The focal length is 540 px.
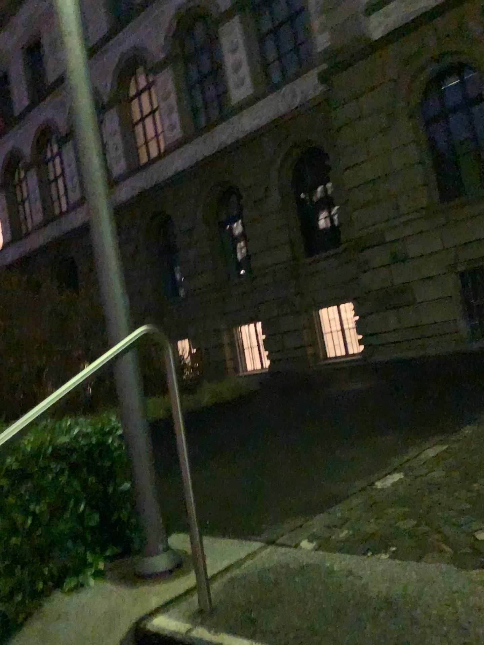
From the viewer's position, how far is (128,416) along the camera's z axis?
2303mm

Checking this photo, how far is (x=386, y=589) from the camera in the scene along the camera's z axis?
1752 millimetres

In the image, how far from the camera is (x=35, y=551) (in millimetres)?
2246

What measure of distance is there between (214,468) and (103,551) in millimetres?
1903

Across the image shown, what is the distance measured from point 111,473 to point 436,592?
153 cm

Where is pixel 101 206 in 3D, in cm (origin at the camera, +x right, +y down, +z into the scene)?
(-60, -47, 232)

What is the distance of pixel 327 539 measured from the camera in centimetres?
227

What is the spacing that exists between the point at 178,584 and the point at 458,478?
1495 millimetres

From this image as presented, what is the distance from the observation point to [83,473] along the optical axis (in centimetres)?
251

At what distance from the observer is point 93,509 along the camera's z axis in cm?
248

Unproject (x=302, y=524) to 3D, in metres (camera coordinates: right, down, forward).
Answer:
(0.29, 0.98, 2.53)

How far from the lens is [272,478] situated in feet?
11.8

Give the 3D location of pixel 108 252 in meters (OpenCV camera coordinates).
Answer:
(-0.58, -0.28, 2.34)

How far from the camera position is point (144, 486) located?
7.66 ft

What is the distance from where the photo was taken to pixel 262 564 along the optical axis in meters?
2.14

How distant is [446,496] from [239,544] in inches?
38.6
